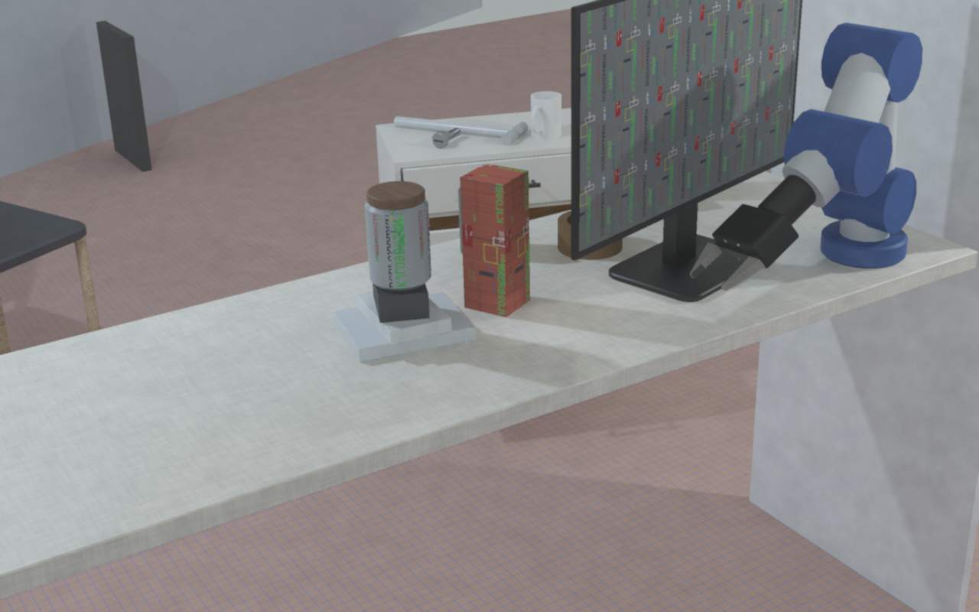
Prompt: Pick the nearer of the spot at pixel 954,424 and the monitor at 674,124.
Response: monitor at 674,124

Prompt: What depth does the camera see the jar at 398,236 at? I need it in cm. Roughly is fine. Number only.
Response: 180

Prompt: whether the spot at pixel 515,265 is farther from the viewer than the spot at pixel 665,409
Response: nope

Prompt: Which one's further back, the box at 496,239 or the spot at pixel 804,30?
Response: spot at pixel 804,30

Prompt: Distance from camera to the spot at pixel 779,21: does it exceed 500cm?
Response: nope

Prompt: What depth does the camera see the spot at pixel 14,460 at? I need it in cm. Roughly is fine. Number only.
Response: 161

